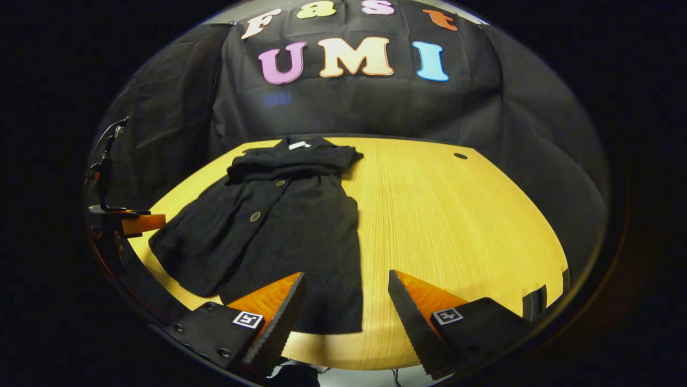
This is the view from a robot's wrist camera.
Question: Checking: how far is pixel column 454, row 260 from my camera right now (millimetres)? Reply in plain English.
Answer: It's roughly 194mm from the lens.

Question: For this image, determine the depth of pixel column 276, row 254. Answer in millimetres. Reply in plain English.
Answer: Roughly 219mm from the viewpoint.

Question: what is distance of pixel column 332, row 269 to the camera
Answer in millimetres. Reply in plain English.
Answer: It's roughly 196mm from the lens.

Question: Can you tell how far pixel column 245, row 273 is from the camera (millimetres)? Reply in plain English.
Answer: 186mm from the camera.

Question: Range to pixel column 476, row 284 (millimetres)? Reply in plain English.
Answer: Depth: 154mm.

